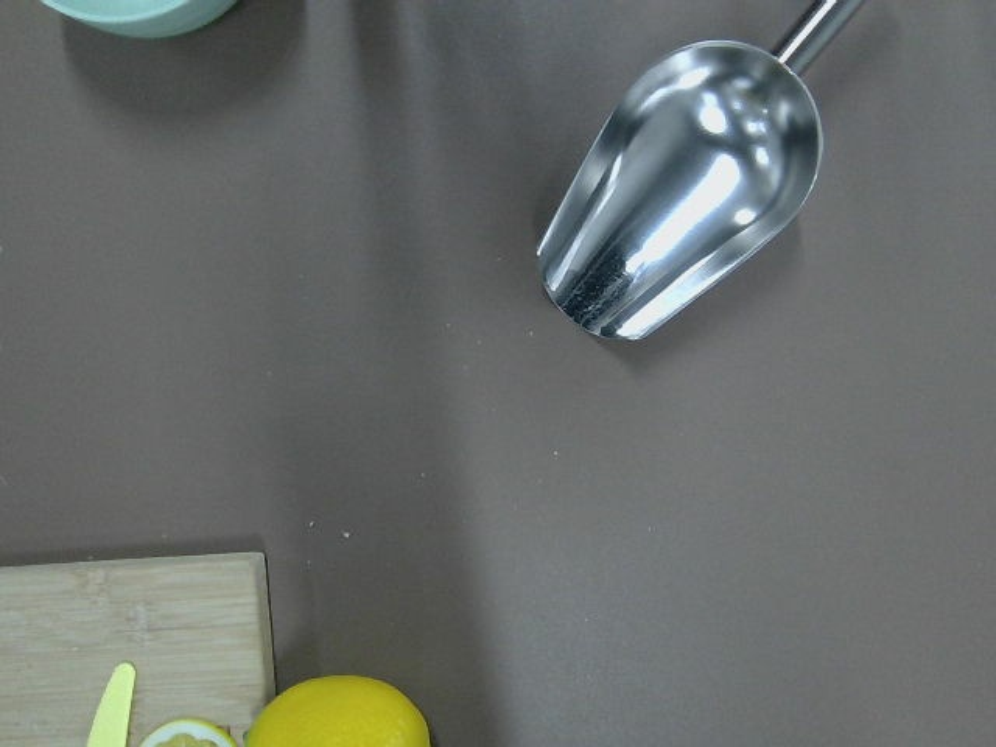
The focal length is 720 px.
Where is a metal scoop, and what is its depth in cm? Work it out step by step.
Position in the image: (683, 189)
Opposite edges: (624, 95), (794, 216)
Size in the image = √((794 − 624)² + (216 − 95)²) = 209 px
Physical size ≈ 9.8 cm
Distance from the camera = focal length × physical size ÷ size in the image = 720 × 9.8 ÷ 209 = 33.8 cm
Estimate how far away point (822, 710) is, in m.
0.366
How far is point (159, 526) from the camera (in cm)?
38.8
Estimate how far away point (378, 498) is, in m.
0.381
